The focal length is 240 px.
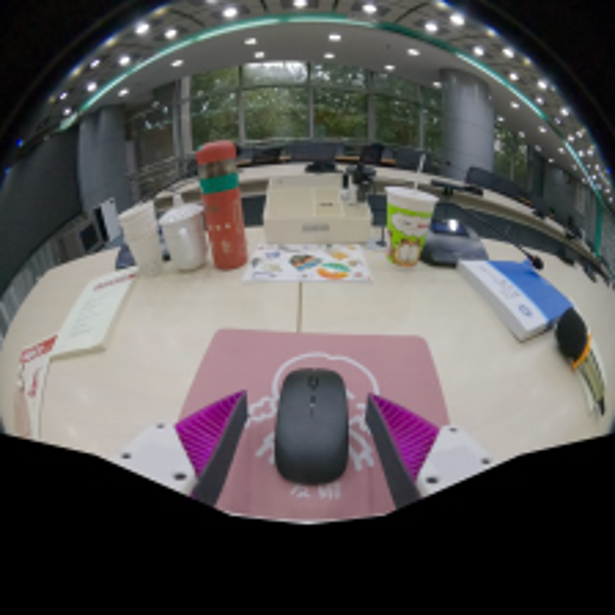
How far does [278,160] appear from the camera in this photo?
91.37 inches

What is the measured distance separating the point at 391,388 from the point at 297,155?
8.930 ft

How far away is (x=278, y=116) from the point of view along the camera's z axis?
364.7 cm

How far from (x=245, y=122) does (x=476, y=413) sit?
5333mm

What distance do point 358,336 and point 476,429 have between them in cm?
17.6

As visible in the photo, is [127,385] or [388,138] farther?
[388,138]

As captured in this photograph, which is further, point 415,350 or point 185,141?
point 185,141

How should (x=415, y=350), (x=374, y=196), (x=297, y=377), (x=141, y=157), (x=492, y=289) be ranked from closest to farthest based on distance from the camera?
(x=297, y=377) < (x=415, y=350) < (x=492, y=289) < (x=374, y=196) < (x=141, y=157)

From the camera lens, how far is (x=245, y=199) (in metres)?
1.503

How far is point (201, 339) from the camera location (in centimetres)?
27.7

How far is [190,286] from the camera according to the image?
0.372 m

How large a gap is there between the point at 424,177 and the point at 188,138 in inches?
181.82

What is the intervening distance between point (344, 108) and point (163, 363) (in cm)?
544.4

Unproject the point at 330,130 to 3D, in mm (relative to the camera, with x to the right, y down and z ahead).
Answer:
(472, -3637, 3953)

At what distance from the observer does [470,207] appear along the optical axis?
1.403 metres

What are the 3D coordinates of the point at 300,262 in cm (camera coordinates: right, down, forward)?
(-1.3, -7.9, 42.0)

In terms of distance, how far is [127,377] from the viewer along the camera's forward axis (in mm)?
221

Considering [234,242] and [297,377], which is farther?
[234,242]

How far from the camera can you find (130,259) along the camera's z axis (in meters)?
0.441

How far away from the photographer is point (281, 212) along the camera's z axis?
48.8 cm

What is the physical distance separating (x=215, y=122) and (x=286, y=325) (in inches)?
207.13

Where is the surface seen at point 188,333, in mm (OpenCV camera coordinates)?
(-157, 35, 285)

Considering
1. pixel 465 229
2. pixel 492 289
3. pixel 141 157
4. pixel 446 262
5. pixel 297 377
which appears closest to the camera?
pixel 297 377
